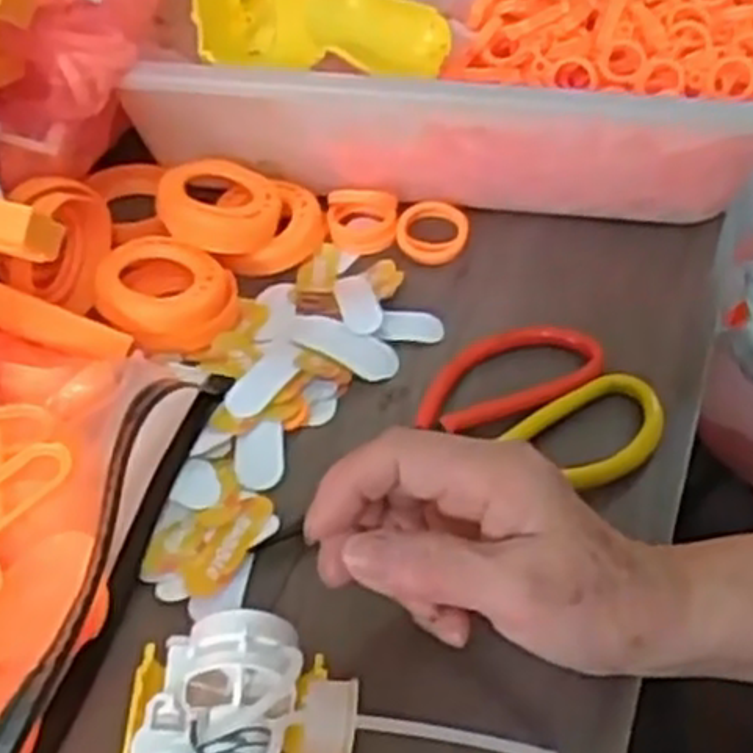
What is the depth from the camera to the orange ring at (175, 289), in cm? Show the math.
Edge pixels: (95, 289), (238, 290)
Actual size across the view ≈ 6.4 cm
Size in pixels = √((238 − 95)² + (290 − 289)²) = 143 px
Focal length ≈ 1080 px
Depth = focal length × actual size ÷ size in pixels = 1080 × 6.4 ÷ 143 = 48.3 cm
